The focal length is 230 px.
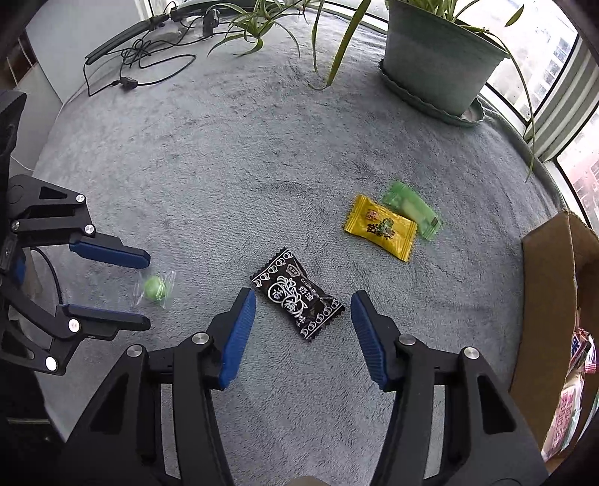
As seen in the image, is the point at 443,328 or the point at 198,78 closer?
the point at 443,328

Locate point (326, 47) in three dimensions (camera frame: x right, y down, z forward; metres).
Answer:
(0.039, -0.292, 0.266)

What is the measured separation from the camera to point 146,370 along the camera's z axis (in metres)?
0.057

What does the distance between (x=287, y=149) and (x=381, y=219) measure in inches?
3.61

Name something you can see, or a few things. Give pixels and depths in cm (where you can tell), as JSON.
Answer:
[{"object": "potted plant", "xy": [441, 52]}, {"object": "black snack packet", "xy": [298, 295], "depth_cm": 12.2}, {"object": "cardboard box", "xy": [546, 299]}, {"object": "yellow snack packet", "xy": [380, 225], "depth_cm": 13.9}, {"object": "green snack packet", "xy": [411, 207], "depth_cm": 15.0}]

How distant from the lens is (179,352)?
0.065 m

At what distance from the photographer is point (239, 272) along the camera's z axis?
13.6 cm

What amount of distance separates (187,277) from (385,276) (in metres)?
0.125

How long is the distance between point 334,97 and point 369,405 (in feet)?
0.864

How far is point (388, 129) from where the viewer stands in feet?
0.615

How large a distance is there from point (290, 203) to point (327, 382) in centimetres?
11.6

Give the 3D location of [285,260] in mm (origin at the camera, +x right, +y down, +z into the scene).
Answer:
(-9, 14, 132)

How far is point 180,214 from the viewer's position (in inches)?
5.98

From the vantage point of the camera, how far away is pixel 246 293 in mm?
112

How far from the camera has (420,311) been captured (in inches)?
4.98

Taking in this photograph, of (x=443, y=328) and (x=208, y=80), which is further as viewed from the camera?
(x=208, y=80)

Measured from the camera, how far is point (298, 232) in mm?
147

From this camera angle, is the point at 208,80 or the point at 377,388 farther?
the point at 208,80
